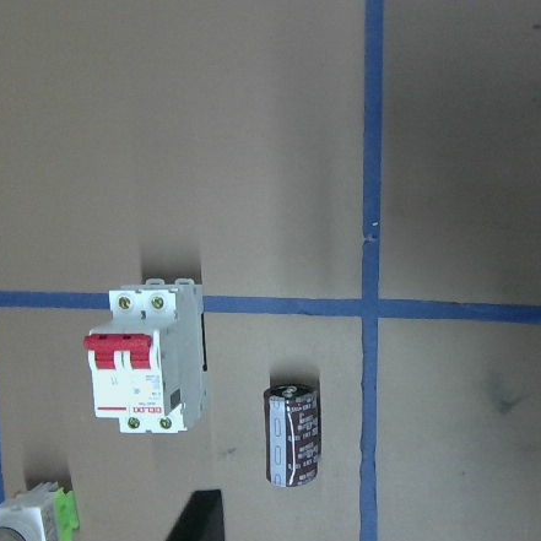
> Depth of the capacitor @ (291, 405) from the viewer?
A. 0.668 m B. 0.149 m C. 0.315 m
C
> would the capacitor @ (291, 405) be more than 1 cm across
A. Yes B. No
A
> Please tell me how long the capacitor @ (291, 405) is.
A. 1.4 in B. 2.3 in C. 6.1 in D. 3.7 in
B
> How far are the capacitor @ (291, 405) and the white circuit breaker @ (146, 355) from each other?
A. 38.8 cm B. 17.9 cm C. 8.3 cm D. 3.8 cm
C
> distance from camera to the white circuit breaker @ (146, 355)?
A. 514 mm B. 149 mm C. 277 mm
C
